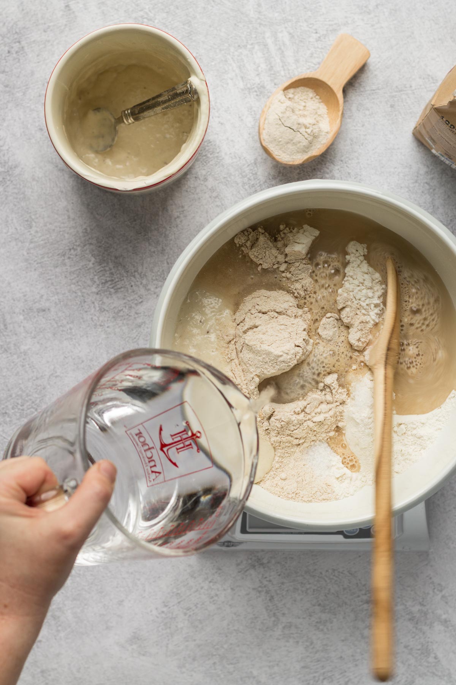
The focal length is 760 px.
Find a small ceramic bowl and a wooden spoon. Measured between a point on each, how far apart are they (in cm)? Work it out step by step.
Small ceramic bowl: at (117, 51), depth ~ 54.9 cm
Wooden spoon: at (382, 477), depth ~ 50.4 cm
Offset across the image ~ 35.2 cm
Depth offset = 54.9 - 50.4 = 4.5 cm
Total distance = sqrt(offset across the image**2 + depth offset**2) = sqrt(35.2**2 + 4.5**2) = 35.5 cm
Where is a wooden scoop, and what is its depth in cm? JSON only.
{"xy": [324, 88], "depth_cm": 58.2}
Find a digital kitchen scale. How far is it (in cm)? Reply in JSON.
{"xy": [326, 541], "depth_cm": 58.0}
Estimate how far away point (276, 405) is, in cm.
55.7
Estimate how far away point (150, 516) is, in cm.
48.2
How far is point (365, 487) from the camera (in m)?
0.547
